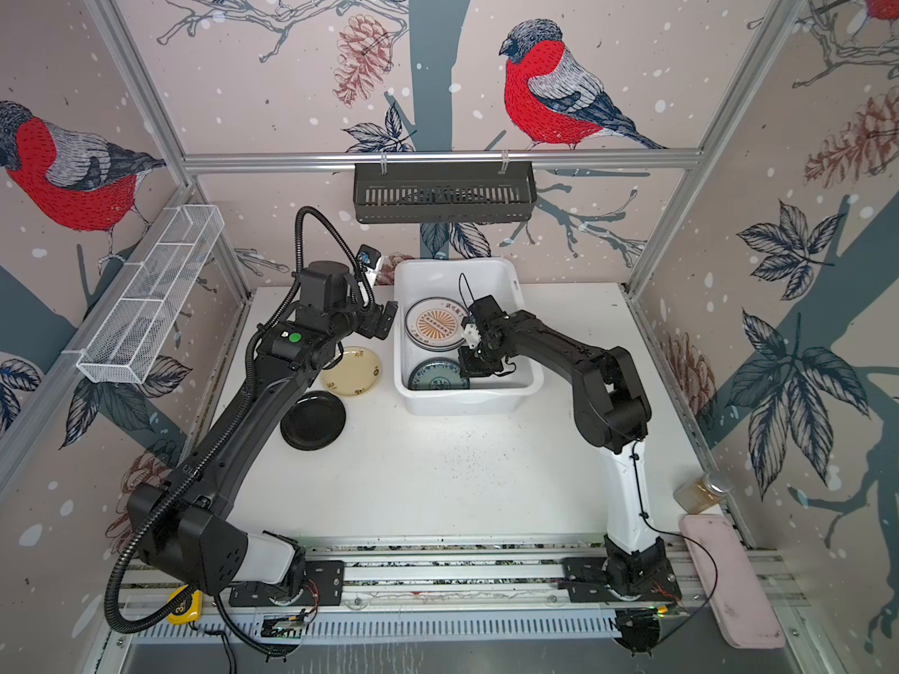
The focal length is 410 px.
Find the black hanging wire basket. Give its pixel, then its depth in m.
(406, 192), 1.081 m
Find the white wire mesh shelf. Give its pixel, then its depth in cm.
(118, 352), 70.6 cm
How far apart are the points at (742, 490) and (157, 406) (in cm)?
125.9
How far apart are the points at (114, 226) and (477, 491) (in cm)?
88.7
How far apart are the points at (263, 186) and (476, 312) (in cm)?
61.7
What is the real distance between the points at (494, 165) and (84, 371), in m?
0.89
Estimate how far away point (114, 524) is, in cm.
75.9
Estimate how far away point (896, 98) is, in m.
0.55
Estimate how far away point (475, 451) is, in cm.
91.4
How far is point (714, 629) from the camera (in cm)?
70.0
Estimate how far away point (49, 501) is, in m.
0.63
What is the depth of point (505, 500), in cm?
84.7
